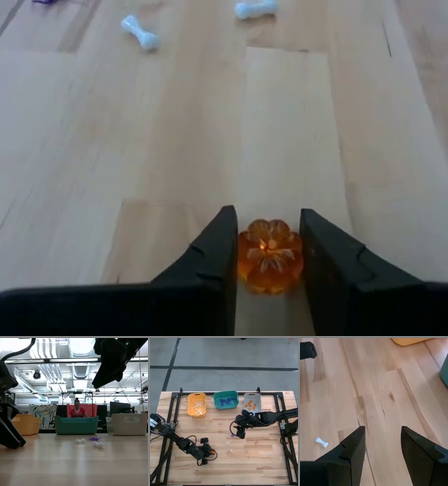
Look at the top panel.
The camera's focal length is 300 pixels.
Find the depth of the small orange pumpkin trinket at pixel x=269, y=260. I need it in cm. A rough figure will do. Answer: Maybe 9 centimeters.
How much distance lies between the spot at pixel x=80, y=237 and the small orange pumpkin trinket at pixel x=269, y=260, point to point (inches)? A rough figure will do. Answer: About 3 inches.
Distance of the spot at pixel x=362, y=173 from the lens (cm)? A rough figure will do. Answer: Roughly 12 centimeters.
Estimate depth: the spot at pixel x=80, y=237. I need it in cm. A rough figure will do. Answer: I'd estimate 11 centimeters.
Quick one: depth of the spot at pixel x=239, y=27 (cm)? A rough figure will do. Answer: That's 17 centimeters.
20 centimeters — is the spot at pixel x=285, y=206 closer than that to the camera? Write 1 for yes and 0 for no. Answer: 1
